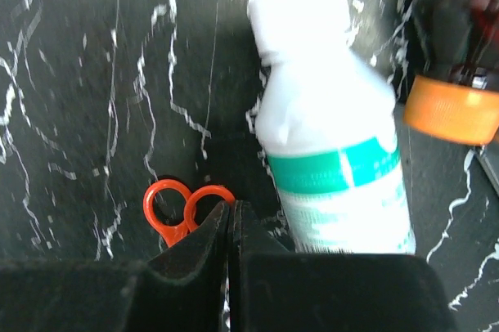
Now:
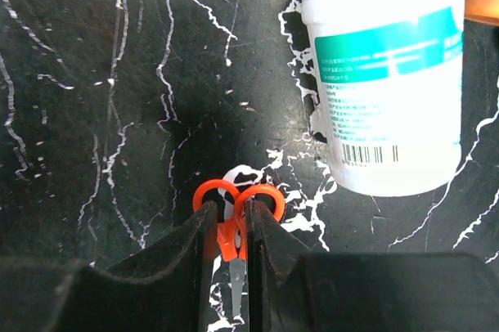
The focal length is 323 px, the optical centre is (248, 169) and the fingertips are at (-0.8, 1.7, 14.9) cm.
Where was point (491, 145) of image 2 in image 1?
[466, 223]
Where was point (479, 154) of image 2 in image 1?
[455, 231]
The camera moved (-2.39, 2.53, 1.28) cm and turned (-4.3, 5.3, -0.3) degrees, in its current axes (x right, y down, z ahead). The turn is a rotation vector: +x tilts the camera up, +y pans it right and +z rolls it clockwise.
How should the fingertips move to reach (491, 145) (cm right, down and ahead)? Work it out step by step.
In image 1: (466, 223)
Lens distortion: small
Corrected for the turn = (466, 223) rotated by (4.3, -5.3, 0.3) degrees = (423, 197)
Disparity in x = 423 − 491 = -68 px
Pixels from centre = 423 − 248 = 175 px
Depth = (focal length × move right − pixels from centre × move ahead) ÷ disparity = (323 × (-2.39) − 175 × 1.28) ÷ (-68) = (-771.97 − 224) ÷ (-68) = -995.97 ÷ (-68) = 14.6 cm
Right of the camera = (x − centre x) × depth ÷ focal length = (491 − 248) × 14.6 ÷ 323 = 11.0 cm
Down from the camera = (y − centre y) × depth ÷ focal length = (145 − 169) × 14.6 ÷ 323 = -1.1 cm
From the fingertips = (right, down, depth) − fingertips = (11.0, -1.1, 14.6) − (-0.8, 1.7, 14.9) = (11.8, -2.8, -0.3) cm
If I closed now, would that point be between the fingertips? no
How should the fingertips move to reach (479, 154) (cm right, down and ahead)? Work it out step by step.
In image 1: (455, 231)
Lens distortion: small
Corrected for the turn = (455, 231) rotated by (4.3, -5.3, 0.3) degrees = (413, 205)
Disparity in x = 413 − 479 = -66 px
Pixels from centre = 413 − 248 = 165 px
Depth = (focal length × move right − pixels from centre × move ahead) ÷ disparity = (323 × (-2.39) − 165 × 1.28) ÷ (-66) = (-771.97 − 211.2) ÷ (-66) = -983.17 ÷ (-66) = 14.9 cm
Right of the camera = (x − centre x) × depth ÷ focal length = (479 − 248) × 14.9 ÷ 323 = 10.7 cm
Down from the camera = (y − centre y) × depth ÷ focal length = (154 − 169) × 14.9 ÷ 323 = -0.7 cm
From the fingertips = (right, down, depth) − fingertips = (10.7, -0.7, 14.9) − (-0.8, 1.7, 14.9) = (11.5, -2.4, 0.0) cm
If I closed now, would that point be between the fingertips? no
